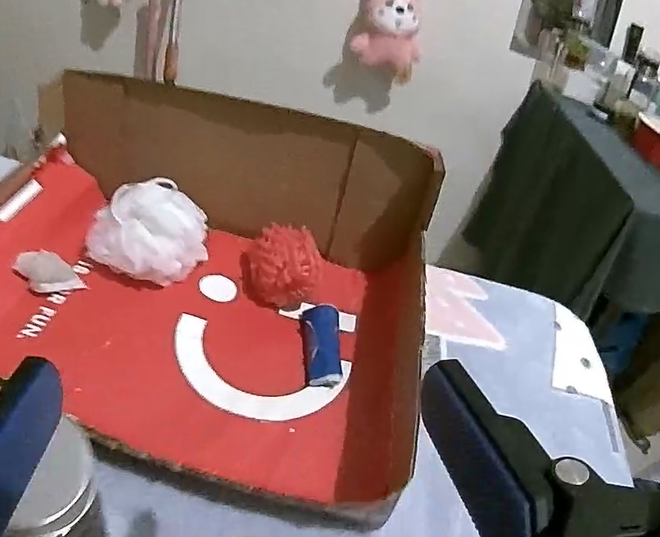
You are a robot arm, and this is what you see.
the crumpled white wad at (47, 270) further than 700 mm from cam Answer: No.
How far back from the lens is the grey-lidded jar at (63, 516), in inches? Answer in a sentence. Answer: From the viewpoint of this photo, the grey-lidded jar at (63, 516) is 5.7 in away.
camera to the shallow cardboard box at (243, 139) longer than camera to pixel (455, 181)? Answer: No.
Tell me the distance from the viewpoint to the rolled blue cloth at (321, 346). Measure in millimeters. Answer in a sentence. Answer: The z-distance from the camera to the rolled blue cloth at (321, 346) is 382 mm.
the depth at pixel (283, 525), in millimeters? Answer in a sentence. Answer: Pixel (283, 525) is at a depth of 281 mm.
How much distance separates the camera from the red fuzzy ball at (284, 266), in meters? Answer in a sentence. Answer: The distance from the camera to the red fuzzy ball at (284, 266) is 0.396 m.
